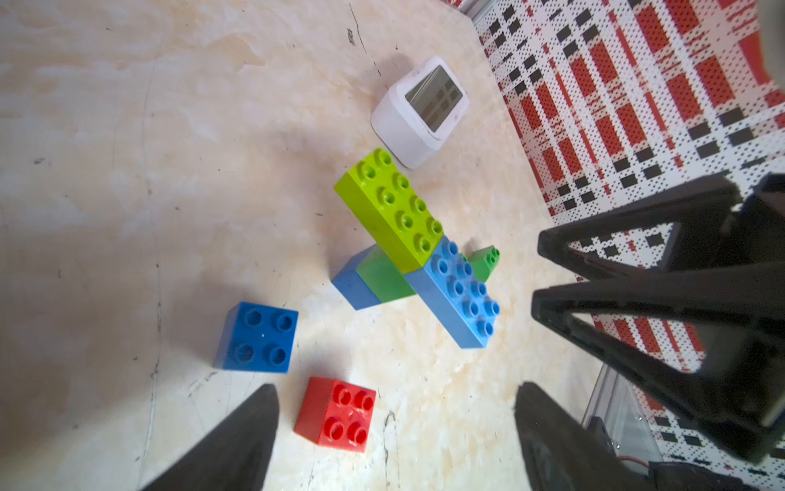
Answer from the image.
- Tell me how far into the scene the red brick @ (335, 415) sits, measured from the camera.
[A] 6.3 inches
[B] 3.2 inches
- A
